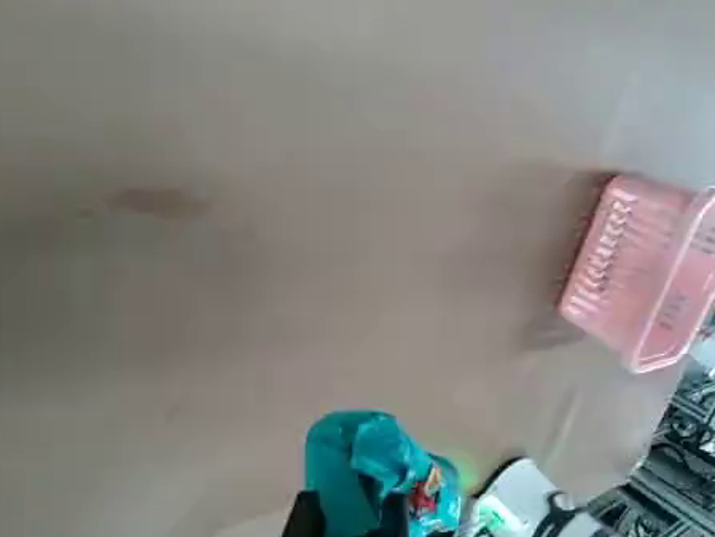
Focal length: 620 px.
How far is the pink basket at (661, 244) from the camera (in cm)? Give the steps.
True span ≈ 23.5 cm
Edge pixels: (619, 351), (684, 190)
Span in the image = √((684 − 619)² + (351 − 190)²) = 174 px
Depth = focal length × true span ÷ span in the image = 620 × 23.5 ÷ 174 = 83.7 cm
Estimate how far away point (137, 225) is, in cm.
47.7
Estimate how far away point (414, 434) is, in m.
0.865
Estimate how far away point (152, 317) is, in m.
0.520
